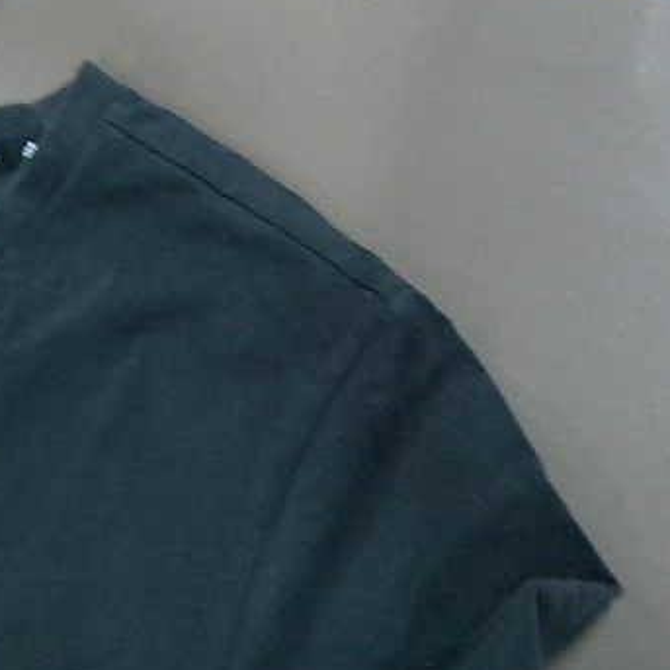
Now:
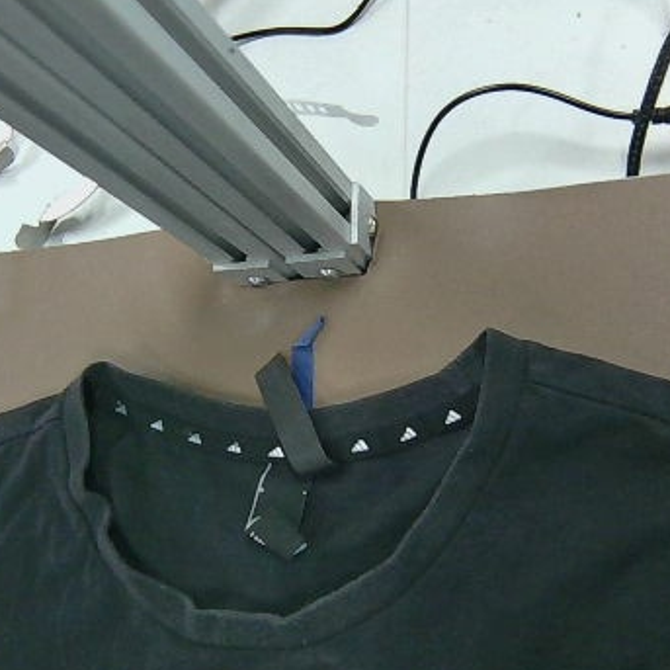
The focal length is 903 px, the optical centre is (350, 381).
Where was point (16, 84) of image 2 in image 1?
out of view
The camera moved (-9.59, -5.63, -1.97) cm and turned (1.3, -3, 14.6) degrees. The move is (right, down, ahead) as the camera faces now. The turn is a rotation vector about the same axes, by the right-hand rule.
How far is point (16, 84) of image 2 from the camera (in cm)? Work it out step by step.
Same point in image 1: out of view, so can't triangulate
Estimated depth ≈ 23.8 cm
